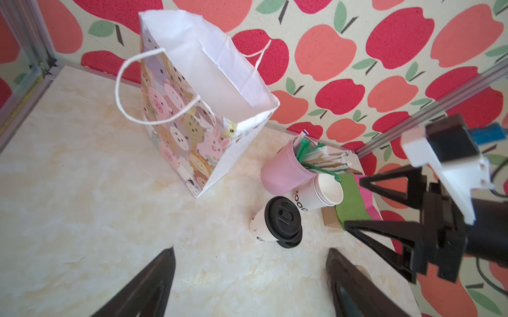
how far is the hand from the black lid at (283, 218) at the finger tips
Reply in plain English.
The black lid at (283, 218) lies roughly 11.5 inches from the fingertips.
how far is the hand from the gift bag at (182, 86) at the finger tips
Reply in plain English.
The gift bag at (182, 86) lies roughly 8.7 inches from the fingertips.
